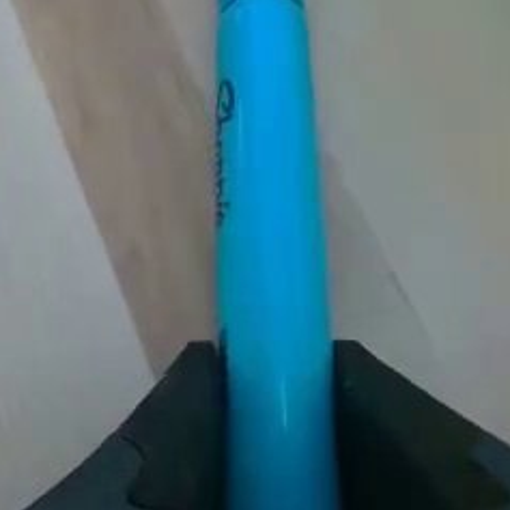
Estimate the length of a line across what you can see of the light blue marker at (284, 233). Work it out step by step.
Real size ≈ 1.6 cm
Edge pixels: (216, 235), (324, 233)
Size in the image = sqrt((324 - 216)^2 + (235 - 233)^2) = 108 px
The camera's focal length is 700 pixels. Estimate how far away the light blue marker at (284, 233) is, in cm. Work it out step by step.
Distance = focal length * real size / size in the image = 700 * 1.6 / 108 = 10.4 cm
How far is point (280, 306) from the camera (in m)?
0.095
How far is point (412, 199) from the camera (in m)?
0.114
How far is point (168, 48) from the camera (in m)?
0.125
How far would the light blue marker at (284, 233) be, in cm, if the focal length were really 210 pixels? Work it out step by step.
Distance = focal length * real size / size in the image = 210 * 1.6 / 108 = 3.1 cm
